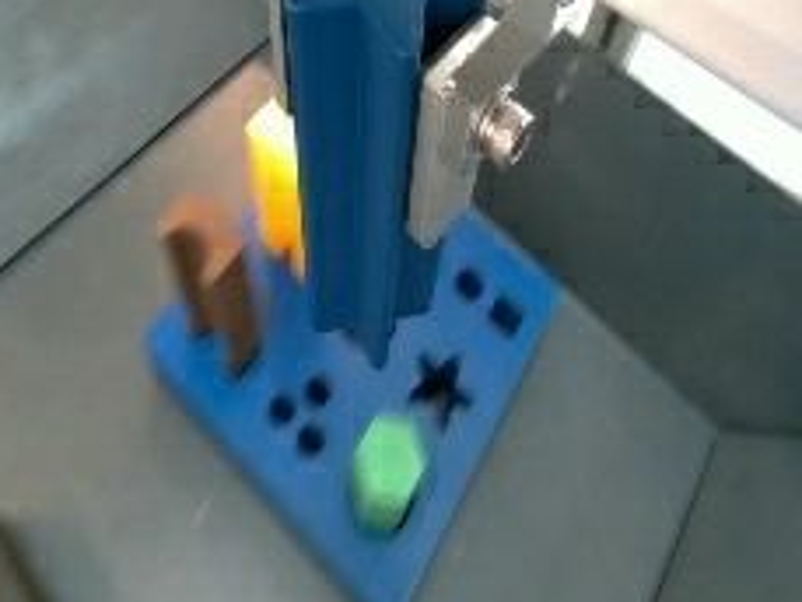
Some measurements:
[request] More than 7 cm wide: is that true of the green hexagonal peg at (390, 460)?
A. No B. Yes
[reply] A
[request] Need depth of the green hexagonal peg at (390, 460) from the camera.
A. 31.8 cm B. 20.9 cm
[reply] A
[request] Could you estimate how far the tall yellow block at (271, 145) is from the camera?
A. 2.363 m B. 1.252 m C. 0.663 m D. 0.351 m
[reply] D
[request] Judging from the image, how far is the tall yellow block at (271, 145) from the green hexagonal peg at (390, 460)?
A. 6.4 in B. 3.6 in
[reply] A
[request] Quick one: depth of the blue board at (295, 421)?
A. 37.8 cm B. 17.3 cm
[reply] A
